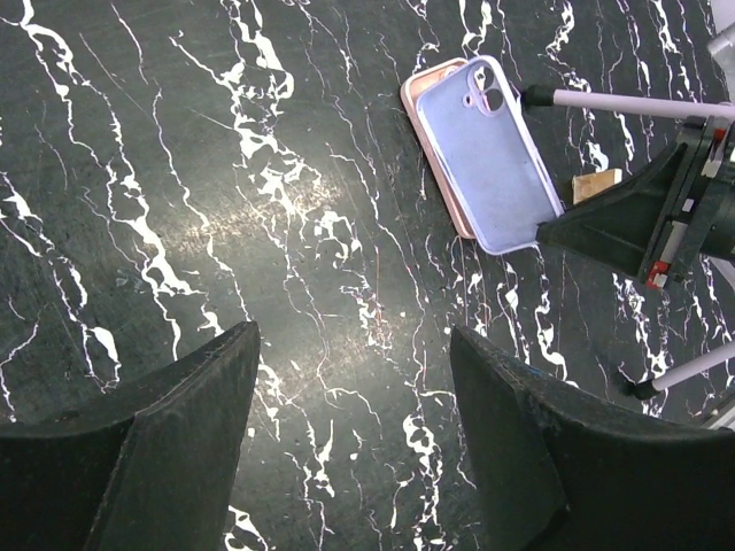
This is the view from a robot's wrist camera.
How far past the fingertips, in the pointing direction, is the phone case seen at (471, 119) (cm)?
23.6 centimeters.

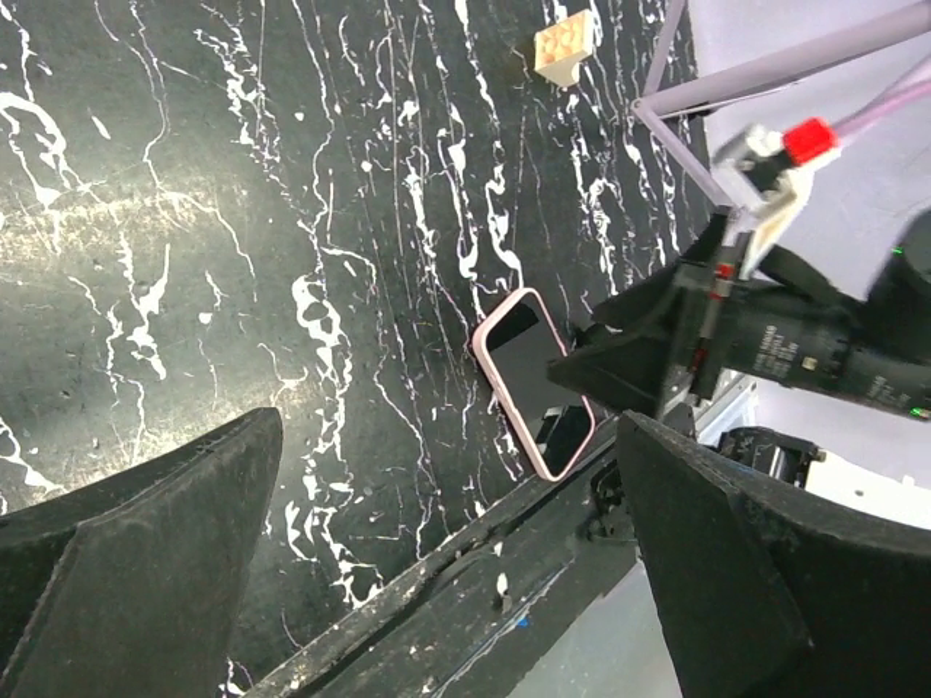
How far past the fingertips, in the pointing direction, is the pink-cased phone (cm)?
18.5 centimeters.

